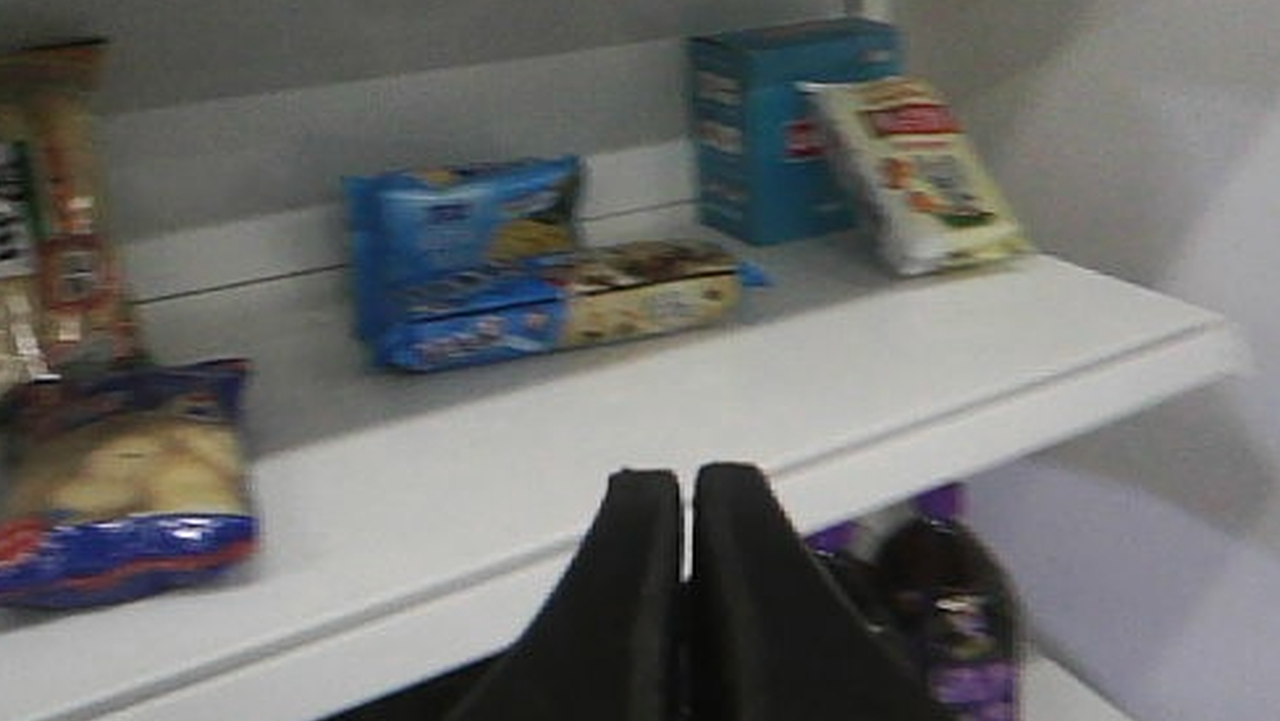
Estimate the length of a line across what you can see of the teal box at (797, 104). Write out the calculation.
Physical span ~ 15.4 cm
Edges: (790, 25), (809, 234)
Span in the image = sqrt((809 - 790)**2 + (234 - 25)**2) = 210 px
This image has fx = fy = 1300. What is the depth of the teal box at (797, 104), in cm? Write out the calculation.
Distance = focal length * physical span / span in the image = 1300 * 15.4 / 210 = 95.3 cm
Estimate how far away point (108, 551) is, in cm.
50.9
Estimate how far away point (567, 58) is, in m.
0.922
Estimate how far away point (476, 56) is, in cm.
88.3
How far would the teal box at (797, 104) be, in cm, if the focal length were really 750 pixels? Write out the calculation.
Distance = focal length * physical span / span in the image = 750 * 15.4 / 210 = 55.0 cm
